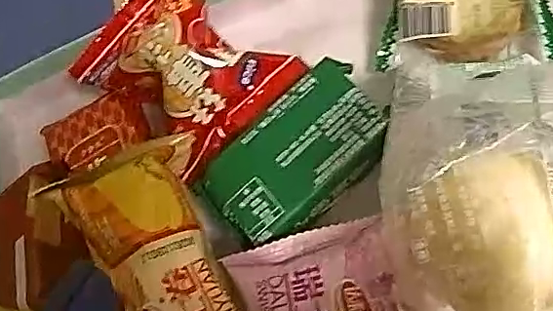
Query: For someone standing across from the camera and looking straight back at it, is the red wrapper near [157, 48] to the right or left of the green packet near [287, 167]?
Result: right
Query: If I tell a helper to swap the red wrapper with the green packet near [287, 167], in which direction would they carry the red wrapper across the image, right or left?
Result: right
